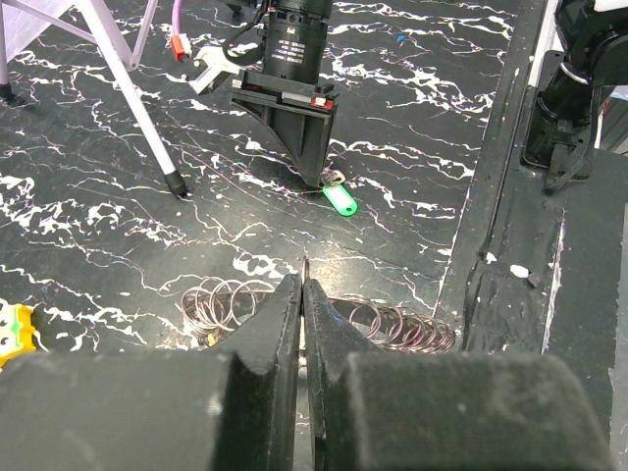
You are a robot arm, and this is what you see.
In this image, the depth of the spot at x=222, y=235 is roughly 413 millimeters.
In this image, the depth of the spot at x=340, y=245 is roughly 396 millimeters.
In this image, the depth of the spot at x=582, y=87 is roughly 397 millimeters.
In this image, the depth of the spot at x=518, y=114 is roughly 465 millimeters.
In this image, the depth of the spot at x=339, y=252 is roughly 393 millimeters.
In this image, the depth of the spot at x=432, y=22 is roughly 556 millimeters.
